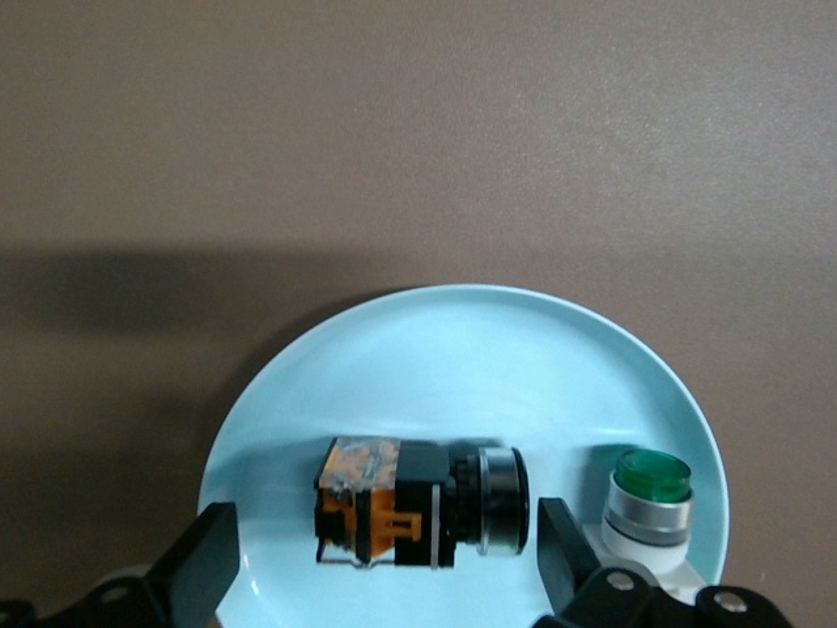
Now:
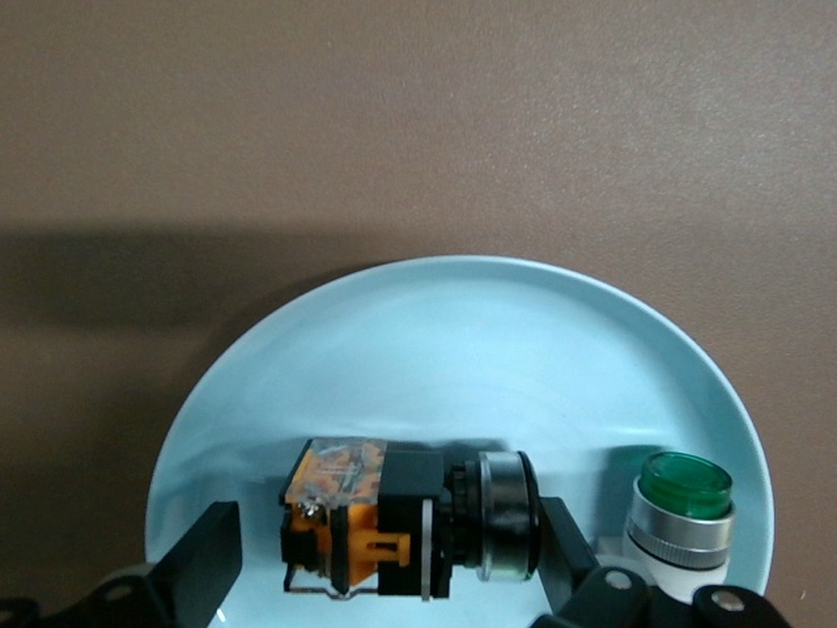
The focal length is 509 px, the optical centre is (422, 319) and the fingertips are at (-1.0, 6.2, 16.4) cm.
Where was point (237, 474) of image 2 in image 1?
[276, 464]
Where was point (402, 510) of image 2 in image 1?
[415, 493]
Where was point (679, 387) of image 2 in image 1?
[648, 395]
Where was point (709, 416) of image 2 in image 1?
[673, 419]
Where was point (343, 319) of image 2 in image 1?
[363, 337]
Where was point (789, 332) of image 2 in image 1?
[742, 347]
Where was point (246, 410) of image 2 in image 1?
[281, 412]
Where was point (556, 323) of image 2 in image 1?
[544, 340]
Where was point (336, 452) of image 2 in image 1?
[358, 448]
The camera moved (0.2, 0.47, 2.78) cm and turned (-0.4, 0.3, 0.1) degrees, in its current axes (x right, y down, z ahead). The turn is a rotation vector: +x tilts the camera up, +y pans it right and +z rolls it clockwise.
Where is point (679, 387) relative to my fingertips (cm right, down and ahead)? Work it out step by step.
Match in image 1: (648, 395)
Lens distortion: small
With the camera's turn undone = (648, 395) rotated by (0.4, -0.3, -0.1) degrees = (645, 391)
Shift in x = 645 - 679 = -34 px
Pixels from centre = 645 - 422 = 223 px
Depth = (focal length * move right - pixels from centre * move ahead) / shift = (509 * 0.2 - 223 * 2.78) / (-34) = (101.8 - 619.94) / (-34) = -518.14 / (-34) = 15.2 cm
Right of the camera = (x - centre x) * depth / focal length = (679 - 422) * 15.2 / 509 = 7.7 cm
Down from the camera = (y - centre y) * depth / focal length = (387 - 319) * 15.2 / 509 = 2.0 cm
Offset = (right, down, depth) - fingertips = (7.7, 2.0, 15.2) - (-1.0, 6.2, 16.4) = (8.7, -4.2, -1.2) cm
Between the fingers? no
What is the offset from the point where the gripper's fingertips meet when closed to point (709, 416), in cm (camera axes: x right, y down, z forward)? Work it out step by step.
Match in image 1: (673, 419)
Lens distortion: small
With the camera's turn undone = (673, 419) rotated by (0.4, -0.3, -0.1) degrees = (670, 415)
Shift in x = 670 - 709 = -39 px
Pixels from centre = 670 - 422 = 248 px
Depth = (focal length * move right - pixels from centre * move ahead) / shift = (509 * 0.2 - 248 * 2.78) / (-39) = (101.8 - 689.44) / (-39) = -587.64 / (-39) = 15.1 cm
Right of the camera = (x - centre x) * depth / focal length = (709 - 422) * 15.1 / 509 = 8.5 cm
Down from the camera = (y - centre y) * depth / focal length = (416 - 319) * 15.1 / 509 = 2.9 cm
Offset = (right, down, depth) - fingertips = (8.5, 2.9, 15.1) - (-1.0, 6.2, 16.4) = (9.5, -3.3, -1.3) cm
Between the fingers? no
